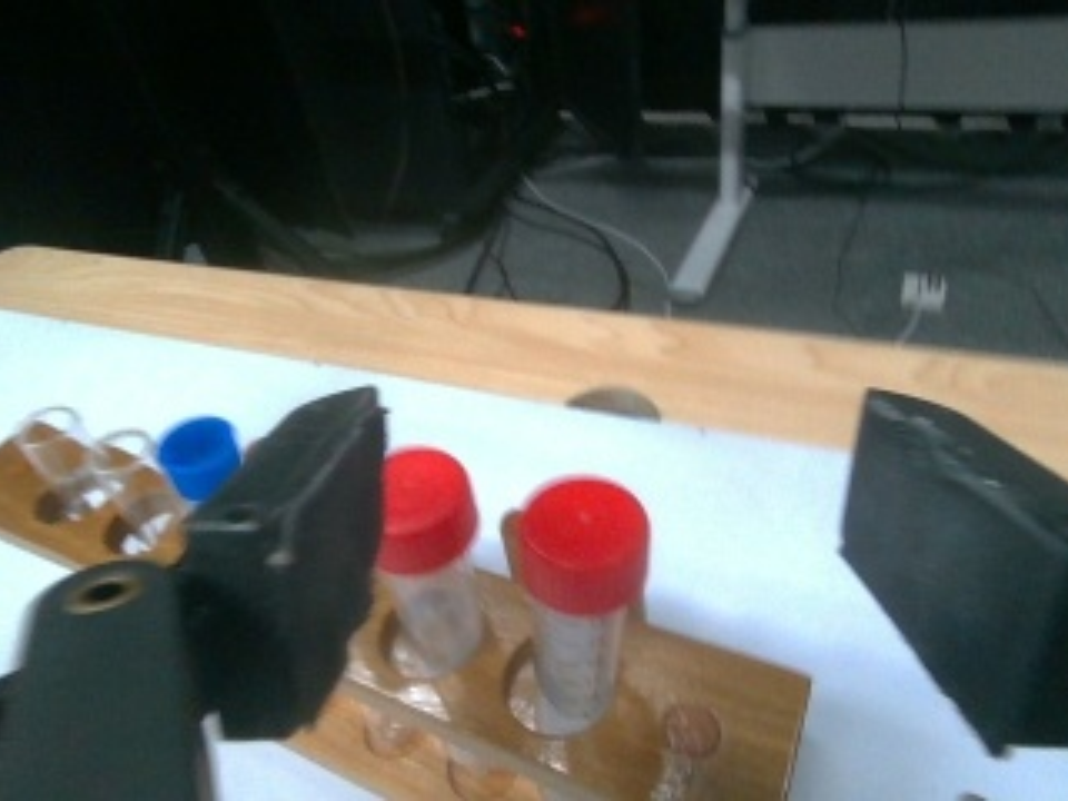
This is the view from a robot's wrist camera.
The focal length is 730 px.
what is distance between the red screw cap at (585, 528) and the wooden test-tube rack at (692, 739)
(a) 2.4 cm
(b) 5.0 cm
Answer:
b
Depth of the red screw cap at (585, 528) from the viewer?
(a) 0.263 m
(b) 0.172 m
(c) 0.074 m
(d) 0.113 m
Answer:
d
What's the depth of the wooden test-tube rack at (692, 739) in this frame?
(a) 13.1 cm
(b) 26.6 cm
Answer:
a
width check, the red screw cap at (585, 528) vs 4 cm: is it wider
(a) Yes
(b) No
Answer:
b
